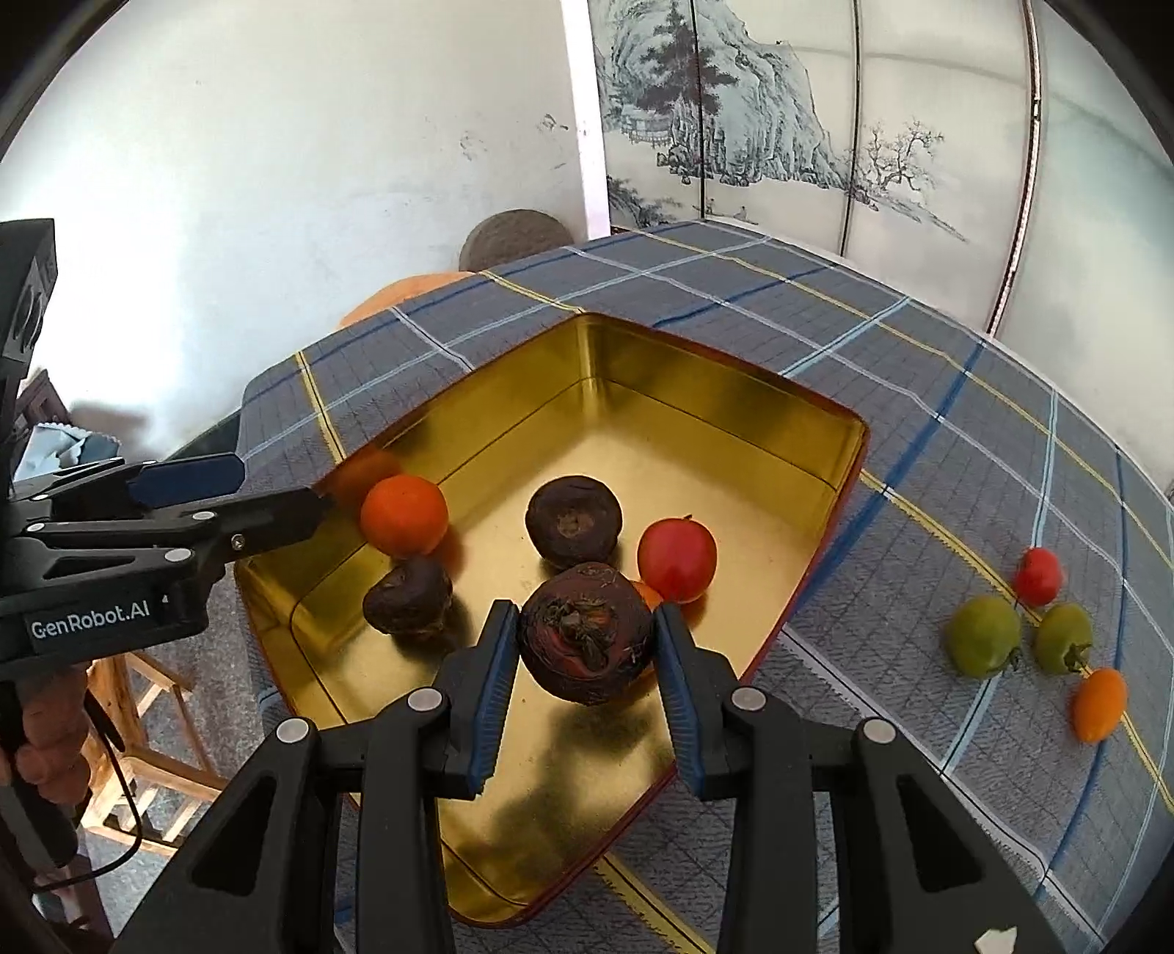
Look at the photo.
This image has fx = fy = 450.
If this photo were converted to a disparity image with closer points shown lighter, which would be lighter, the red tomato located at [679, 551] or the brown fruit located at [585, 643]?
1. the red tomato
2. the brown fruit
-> 2
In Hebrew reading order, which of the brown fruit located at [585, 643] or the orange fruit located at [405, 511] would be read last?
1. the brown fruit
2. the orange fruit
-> 2
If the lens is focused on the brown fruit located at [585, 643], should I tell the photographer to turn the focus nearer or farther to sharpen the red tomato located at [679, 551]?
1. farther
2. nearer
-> 1
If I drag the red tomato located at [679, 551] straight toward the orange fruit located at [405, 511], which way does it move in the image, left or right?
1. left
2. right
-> 1
